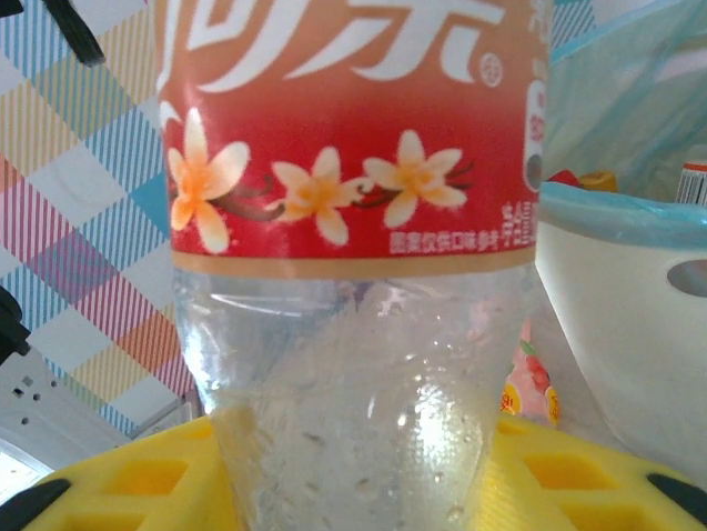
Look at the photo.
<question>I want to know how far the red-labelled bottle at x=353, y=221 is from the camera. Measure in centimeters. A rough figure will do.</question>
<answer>5 cm</answer>
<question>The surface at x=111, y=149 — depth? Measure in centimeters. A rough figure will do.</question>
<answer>58 cm</answer>
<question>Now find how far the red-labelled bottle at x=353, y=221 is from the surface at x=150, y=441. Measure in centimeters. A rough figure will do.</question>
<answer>5 cm</answer>
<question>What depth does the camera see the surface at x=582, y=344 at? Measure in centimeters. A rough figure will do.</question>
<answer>30 cm</answer>
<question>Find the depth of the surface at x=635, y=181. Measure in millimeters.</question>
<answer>380 mm</answer>
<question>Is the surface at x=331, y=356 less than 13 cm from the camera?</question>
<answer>yes</answer>
